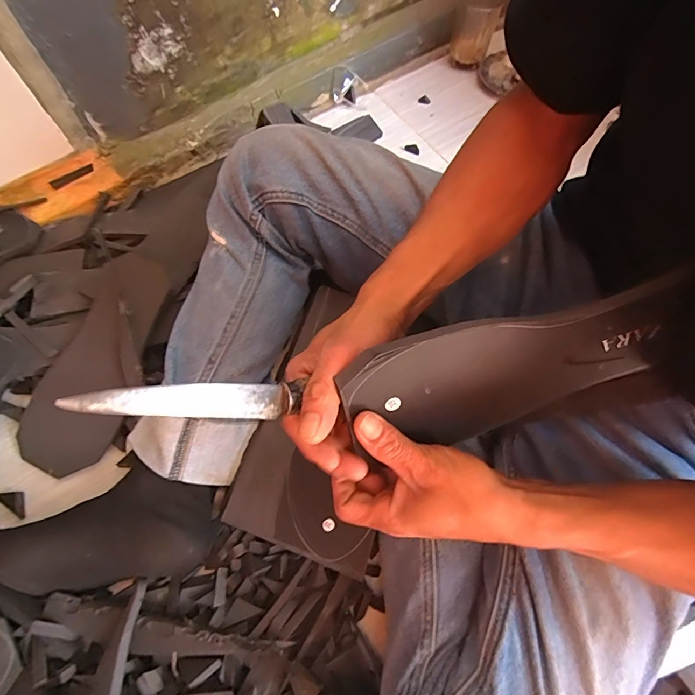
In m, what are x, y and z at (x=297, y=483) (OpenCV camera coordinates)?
(-0.049, 0.135, 0.404)

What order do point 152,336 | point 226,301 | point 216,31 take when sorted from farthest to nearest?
point 216,31 → point 152,336 → point 226,301

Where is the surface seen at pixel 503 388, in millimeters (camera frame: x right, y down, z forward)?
(110, 29, 287)

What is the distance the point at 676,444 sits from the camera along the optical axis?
1.059 ft

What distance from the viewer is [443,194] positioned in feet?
1.047

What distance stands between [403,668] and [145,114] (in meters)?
0.713

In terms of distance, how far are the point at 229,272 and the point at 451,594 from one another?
1.140 feet

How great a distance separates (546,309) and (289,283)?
25.1cm

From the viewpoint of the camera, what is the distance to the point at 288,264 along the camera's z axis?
0.432 meters

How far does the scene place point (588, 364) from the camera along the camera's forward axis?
0.961 ft

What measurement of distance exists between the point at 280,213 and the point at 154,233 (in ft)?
0.776

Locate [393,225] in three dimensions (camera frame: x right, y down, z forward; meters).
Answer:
(0.045, -0.119, 0.403)

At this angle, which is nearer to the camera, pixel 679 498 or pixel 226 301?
pixel 679 498

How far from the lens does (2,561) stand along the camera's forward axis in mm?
364

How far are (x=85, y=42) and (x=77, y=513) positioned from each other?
1.728ft

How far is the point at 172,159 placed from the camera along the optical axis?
1.996 ft

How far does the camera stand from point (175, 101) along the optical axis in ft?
1.953

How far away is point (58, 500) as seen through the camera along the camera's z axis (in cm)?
44.6

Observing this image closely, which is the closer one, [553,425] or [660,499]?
[660,499]

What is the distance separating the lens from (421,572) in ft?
1.072

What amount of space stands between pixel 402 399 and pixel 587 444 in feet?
0.617

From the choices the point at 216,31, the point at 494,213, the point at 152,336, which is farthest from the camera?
the point at 216,31

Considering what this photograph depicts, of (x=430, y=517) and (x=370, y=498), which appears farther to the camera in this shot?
(x=370, y=498)
